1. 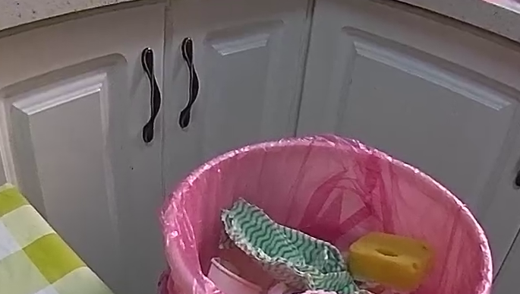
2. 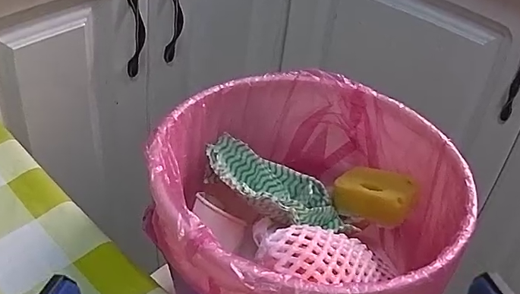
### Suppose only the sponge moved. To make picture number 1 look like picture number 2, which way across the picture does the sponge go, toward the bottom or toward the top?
toward the top

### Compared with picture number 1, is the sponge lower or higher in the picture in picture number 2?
higher

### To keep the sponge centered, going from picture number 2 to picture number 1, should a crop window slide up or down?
down

